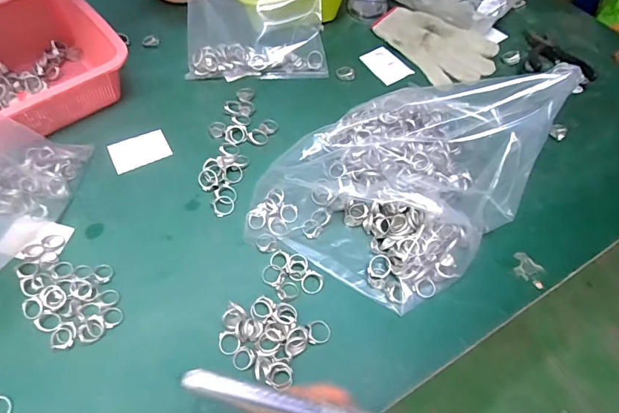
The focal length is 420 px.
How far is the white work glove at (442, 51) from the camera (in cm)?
68.0
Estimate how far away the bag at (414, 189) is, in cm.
48.1
